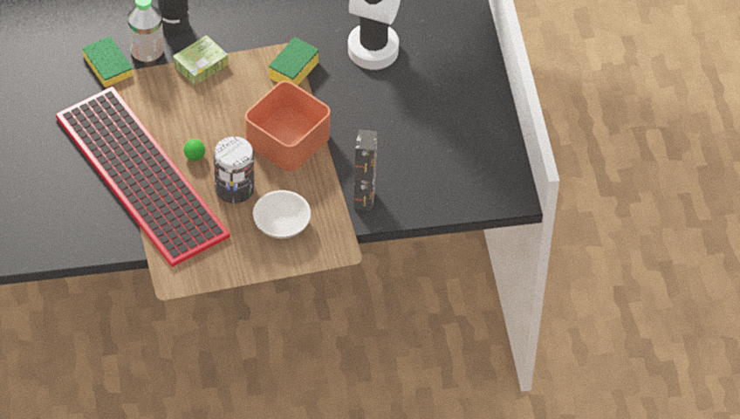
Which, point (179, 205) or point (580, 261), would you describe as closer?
point (179, 205)

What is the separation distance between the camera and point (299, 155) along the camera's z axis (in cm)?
483.4

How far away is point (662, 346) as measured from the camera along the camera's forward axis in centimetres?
536.0

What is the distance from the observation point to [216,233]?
473.8 centimetres

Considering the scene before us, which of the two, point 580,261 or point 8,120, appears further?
point 580,261

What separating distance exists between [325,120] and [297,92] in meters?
0.095

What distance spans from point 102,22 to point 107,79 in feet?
0.572

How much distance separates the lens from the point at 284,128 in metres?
4.914

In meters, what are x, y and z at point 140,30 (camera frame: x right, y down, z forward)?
(-0.452, -0.352, 4.923)

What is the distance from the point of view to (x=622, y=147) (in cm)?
568.7

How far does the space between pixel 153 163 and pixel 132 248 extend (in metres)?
0.193

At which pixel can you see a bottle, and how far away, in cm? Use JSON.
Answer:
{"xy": [146, 33], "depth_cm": 493.1}

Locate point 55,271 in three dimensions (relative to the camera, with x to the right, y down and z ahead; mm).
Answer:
(-590, 115, 4701)

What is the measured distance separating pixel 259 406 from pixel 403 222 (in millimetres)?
667

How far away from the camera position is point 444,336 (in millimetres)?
5362

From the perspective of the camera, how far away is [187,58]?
4980mm

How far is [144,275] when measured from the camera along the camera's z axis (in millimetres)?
5441

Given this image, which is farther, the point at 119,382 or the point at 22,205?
the point at 119,382

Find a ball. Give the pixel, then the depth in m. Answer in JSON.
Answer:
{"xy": [194, 149], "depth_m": 4.831}
